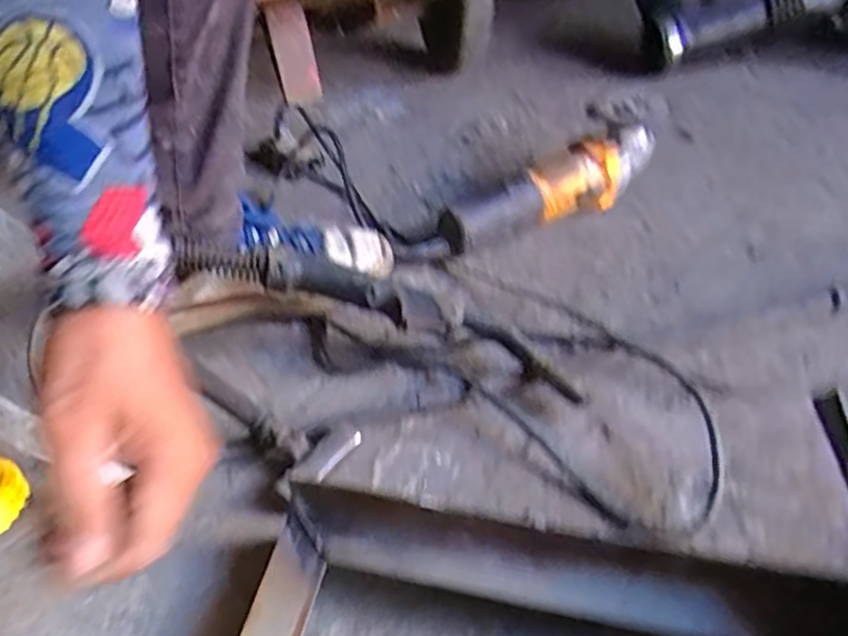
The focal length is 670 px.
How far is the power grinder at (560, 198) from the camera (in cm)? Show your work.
Endpoints: (448, 247), (655, 143)
Real size ≈ 25.2 cm
Size in the image = √((655 − 448)² + (247 − 143)²) = 232 px
Depth = focal length × real size / size in the image = 670 × 25.2 / 232 = 72.8 cm
